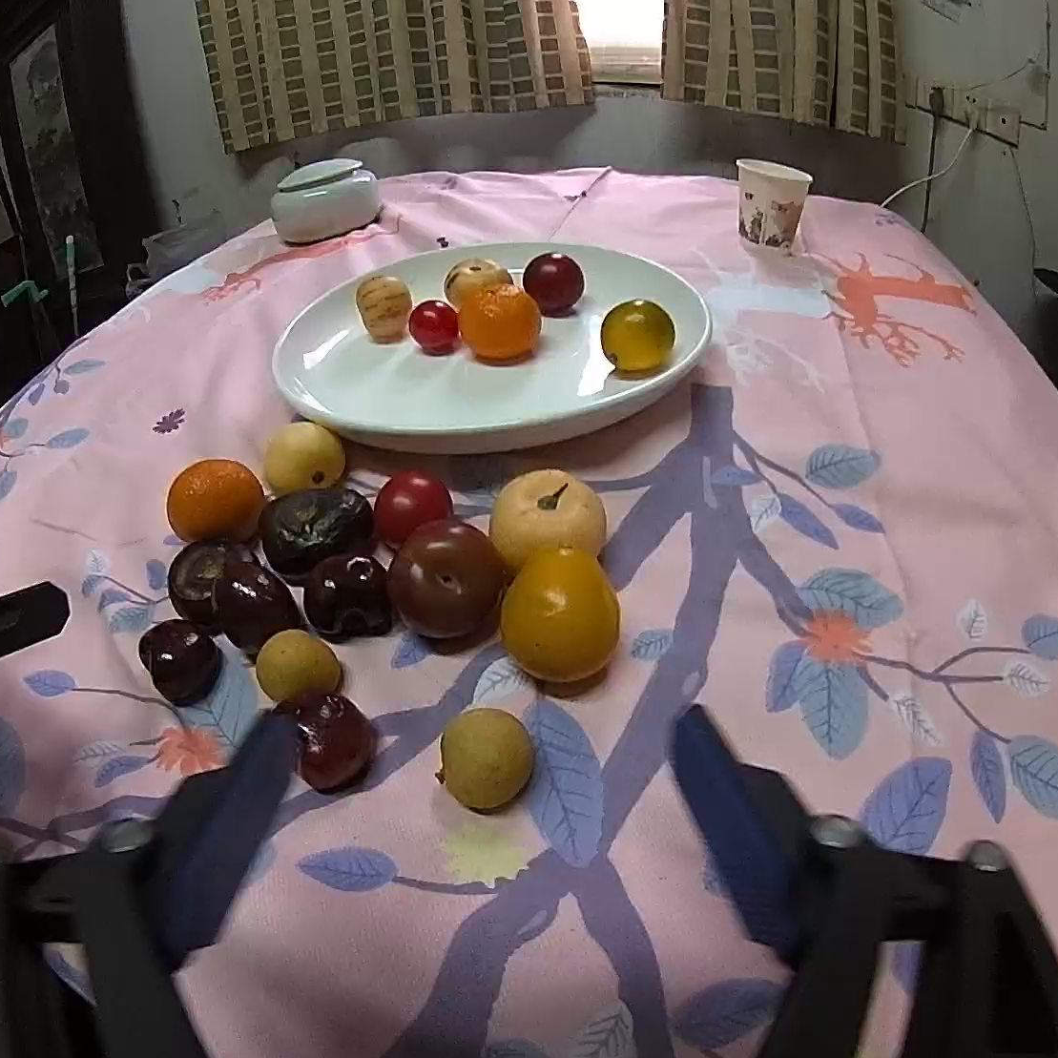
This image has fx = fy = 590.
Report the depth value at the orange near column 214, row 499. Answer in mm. In this image, the depth of the orange near column 214, row 499 is roughly 232 mm.
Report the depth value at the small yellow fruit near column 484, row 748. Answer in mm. In this image, the depth of the small yellow fruit near column 484, row 748 is roughly 156 mm.
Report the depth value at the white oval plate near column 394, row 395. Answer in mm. In this image, the depth of the white oval plate near column 394, row 395 is roughly 317 mm.
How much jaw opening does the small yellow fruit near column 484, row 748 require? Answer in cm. The true width of the small yellow fruit near column 484, row 748 is 2.6 cm.
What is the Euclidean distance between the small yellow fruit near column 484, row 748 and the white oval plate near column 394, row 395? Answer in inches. The actual distance between the small yellow fruit near column 484, row 748 and the white oval plate near column 394, row 395 is close to 8.7 in.
